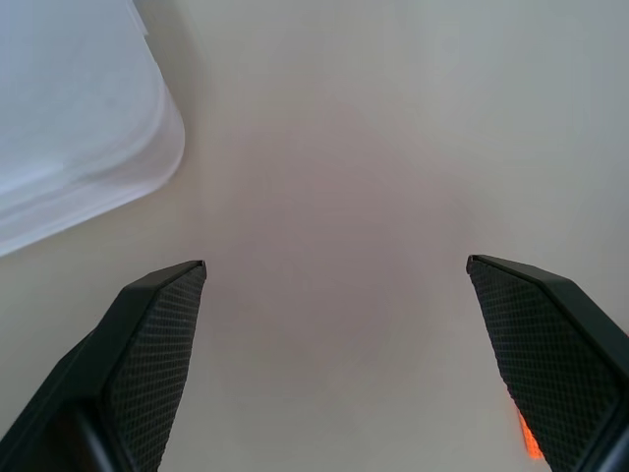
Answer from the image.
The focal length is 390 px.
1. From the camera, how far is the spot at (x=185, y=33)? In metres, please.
0.130 m.
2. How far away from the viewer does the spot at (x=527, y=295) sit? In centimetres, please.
7.5 cm.
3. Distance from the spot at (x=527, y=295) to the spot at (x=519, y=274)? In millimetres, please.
5 mm.
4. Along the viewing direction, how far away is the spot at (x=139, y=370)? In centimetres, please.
6.3 cm.
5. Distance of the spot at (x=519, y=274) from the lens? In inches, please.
3.1 in.
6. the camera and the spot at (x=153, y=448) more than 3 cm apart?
Yes.
